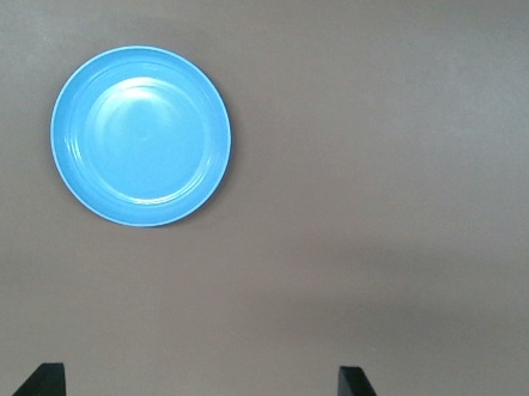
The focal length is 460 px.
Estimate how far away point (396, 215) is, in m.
0.558
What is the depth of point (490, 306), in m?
0.581
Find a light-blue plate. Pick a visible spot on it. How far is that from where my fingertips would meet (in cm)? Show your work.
Where the fingertips would meet: at (205, 375), depth ≈ 16.4 cm
Light-blue plate: at (139, 127), depth ≈ 52.8 cm
Forward = object depth − fingertip depth = 52.8 − 16.4 = 36.4 cm
Right of the fingertips ≈ -10.0 cm
Down from the fingertips ≈ -15.0 cm
Straight-line distance = √(forward² + right² + down²) = √(36.4² + (-10.0)² + (-15.0)²) = 40.6 cm
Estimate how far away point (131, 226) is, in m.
0.550
